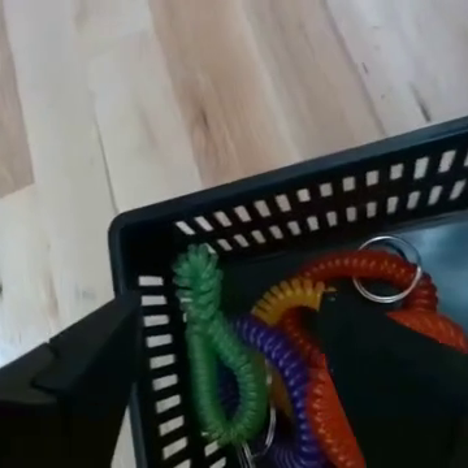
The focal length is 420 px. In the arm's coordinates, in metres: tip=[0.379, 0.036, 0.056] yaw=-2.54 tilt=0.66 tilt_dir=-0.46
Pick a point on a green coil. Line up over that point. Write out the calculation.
Green coil: at (209, 341)
Going straight down, the gripper lands at: (267, 313)
Gap right in the image ≈ -0.018 m
Gap up in the image ≈ -0.010 m
Image right, in the arm's axes = (cos(yaw), sin(yaw)) = (cos(-2.54), sin(-2.54)) = (-0.824, -0.566)
Image up, in the arm's axes = (-sin(yaw), cos(yaw)) = (0.566, -0.824)
Move = gap right × image right + gap up × image up = -0.018 × (-0.824, -0.566) + (-0.010) × (0.566, -0.824) = (0.009, 0.018) m
Goal = tip + move = (0.379, 0.036) + (0.009, 0.018) = (0.388, 0.054) m
Length of the move = √(0.009² + 0.018²) = 0.02012 m
Lined up to begin with (within 0.02 m)? 0.02012 ≥ 0.02, so no
